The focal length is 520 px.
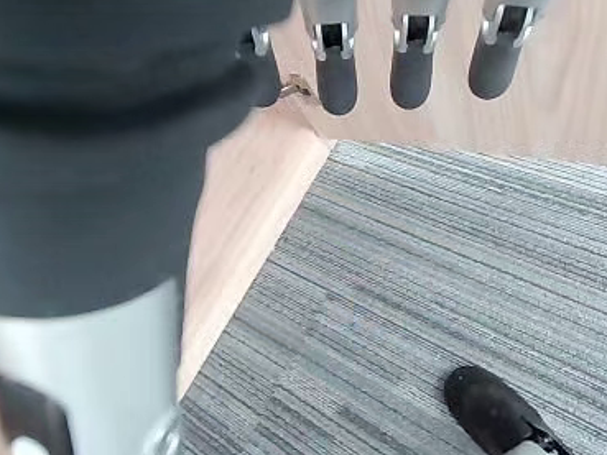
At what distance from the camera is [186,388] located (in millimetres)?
663

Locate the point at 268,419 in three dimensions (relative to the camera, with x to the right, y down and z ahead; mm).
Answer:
(-41, 230, 613)

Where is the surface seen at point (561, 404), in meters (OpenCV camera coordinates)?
(0.263, 0.181, 0.527)

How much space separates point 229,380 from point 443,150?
0.390m

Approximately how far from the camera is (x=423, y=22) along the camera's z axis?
16.3cm

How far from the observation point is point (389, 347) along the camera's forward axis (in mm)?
604

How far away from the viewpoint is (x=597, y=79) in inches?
17.27

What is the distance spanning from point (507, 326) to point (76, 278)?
580mm

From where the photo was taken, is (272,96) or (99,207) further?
(272,96)

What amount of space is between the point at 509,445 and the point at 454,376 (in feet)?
0.275

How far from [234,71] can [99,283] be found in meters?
0.030

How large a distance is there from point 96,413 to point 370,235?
61.2 cm

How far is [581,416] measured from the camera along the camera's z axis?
1.699ft

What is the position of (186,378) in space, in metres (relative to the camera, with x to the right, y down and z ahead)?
(-0.149, 0.193, 0.657)

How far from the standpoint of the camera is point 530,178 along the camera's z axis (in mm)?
633

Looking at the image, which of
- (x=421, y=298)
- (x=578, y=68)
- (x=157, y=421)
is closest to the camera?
(x=157, y=421)

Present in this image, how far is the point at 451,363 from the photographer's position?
57.5cm

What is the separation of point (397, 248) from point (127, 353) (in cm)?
60.0

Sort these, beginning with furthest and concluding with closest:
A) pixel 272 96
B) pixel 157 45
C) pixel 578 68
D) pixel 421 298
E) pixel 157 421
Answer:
pixel 421 298
pixel 578 68
pixel 272 96
pixel 157 421
pixel 157 45

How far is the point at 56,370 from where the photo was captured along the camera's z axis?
66 millimetres

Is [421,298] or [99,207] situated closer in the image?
[99,207]

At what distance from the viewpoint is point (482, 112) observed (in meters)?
0.543

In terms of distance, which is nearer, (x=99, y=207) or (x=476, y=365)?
(x=99, y=207)
